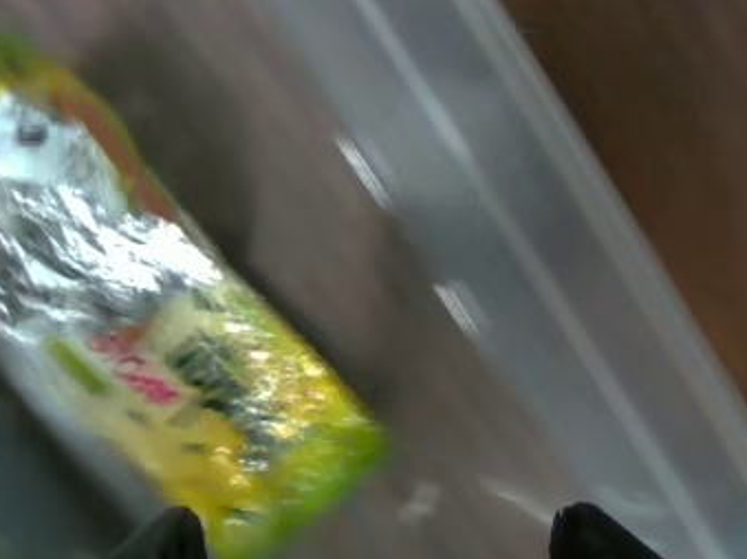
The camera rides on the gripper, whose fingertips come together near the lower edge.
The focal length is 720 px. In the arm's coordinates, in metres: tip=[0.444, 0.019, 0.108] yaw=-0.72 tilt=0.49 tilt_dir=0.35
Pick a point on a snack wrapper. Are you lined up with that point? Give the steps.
Snack wrapper: pixel (195, 384)
Going straight down, the gripper lands at: (288, 412)
Error right in the picture ≈ -0.023 m
Error up in the picture ≈ 0.008 m
Picture right, in the arm's axes = (cos(yaw), sin(yaw)) = (cos(-0.72), sin(-0.72)) = (0.752, -0.659)
Picture up, in the arm's axes = (-sin(yaw), cos(yaw)) = (0.659, 0.752)
Move = error right × picture right + error up × picture up = -0.023 × (0.752, -0.659) + 0.008 × (0.659, 0.752) = (-0.012, 0.021) m
Target = tip + move = (0.444, 0.019) + (-0.012, 0.021) = (0.432, 0.040) m
Length of the move = √((-0.012)² + 0.021²) = 0.024 m
Lined up (within 0.02 m)? 0.024 ≥ 0.02, so no
